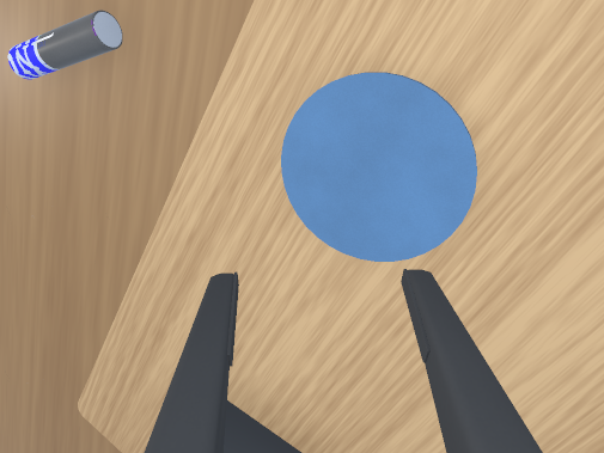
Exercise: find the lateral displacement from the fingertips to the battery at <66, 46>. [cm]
Left: 12.5 cm.
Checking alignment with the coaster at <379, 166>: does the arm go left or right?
Right.
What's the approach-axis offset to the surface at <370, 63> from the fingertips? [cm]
10.6 cm.
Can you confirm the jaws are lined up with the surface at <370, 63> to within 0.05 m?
Yes.
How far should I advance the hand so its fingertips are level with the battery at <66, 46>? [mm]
151 mm.
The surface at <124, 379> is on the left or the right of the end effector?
Left.
